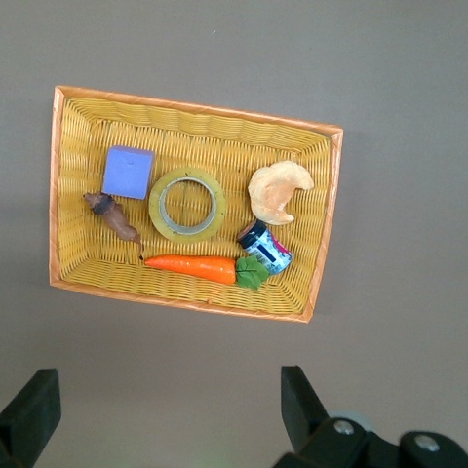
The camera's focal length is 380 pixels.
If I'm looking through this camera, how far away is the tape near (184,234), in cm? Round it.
~57 cm

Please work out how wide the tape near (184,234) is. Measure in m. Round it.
~0.11 m

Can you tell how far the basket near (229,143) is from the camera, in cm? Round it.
~57 cm

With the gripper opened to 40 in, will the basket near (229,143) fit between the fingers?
Yes

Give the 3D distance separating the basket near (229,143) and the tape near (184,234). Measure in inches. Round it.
~6 in

